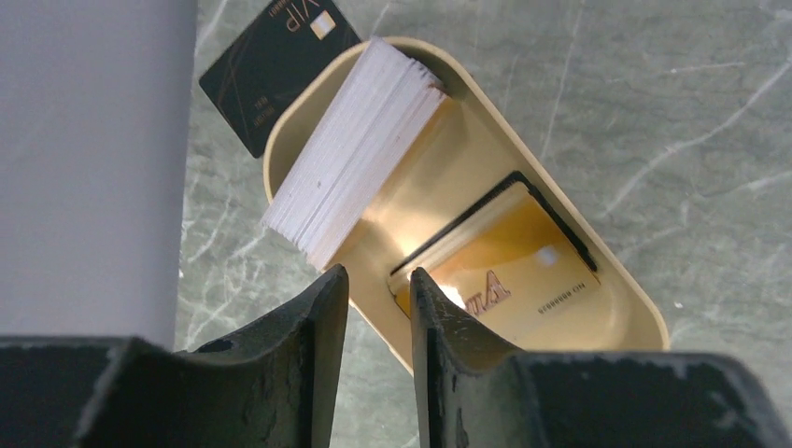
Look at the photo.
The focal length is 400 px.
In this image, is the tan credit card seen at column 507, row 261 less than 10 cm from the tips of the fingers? Yes.
